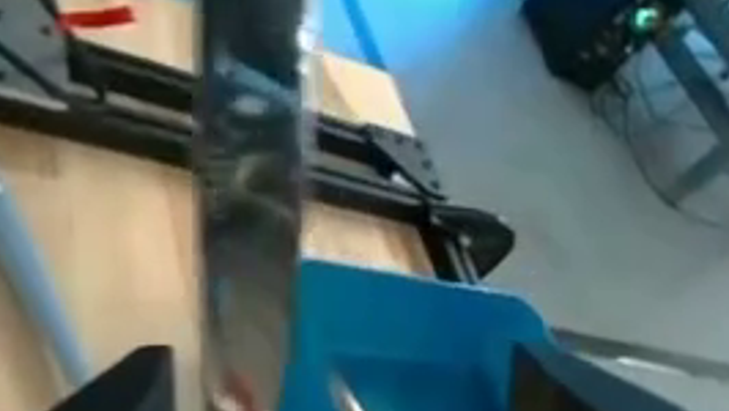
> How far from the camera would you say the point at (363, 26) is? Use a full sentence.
From the viewpoint of this photo, the point at (363, 26) is 2.85 m away.
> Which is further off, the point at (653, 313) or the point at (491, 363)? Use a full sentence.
Depth comparison of the point at (653, 313) and the point at (491, 363): the farther is the point at (653, 313).
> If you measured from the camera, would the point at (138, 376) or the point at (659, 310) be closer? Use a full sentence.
Looking at the point at (138, 376) and the point at (659, 310), what sits nearer the lens is the point at (138, 376).
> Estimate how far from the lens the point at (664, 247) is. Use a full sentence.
As far as I can tell, the point at (664, 247) is 3.04 m from the camera.
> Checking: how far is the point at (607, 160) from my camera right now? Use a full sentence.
The range from the camera to the point at (607, 160) is 3.25 m.
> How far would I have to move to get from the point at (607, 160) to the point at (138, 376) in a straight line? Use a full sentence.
The point at (607, 160) and the point at (138, 376) are 3.27 m apart.
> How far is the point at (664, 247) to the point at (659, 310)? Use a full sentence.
Measured point to point, the point at (664, 247) and the point at (659, 310) are 0.37 m apart.
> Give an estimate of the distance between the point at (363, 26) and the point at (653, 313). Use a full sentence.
The estimated distance from the point at (653, 313) to the point at (363, 26) is 1.23 m.
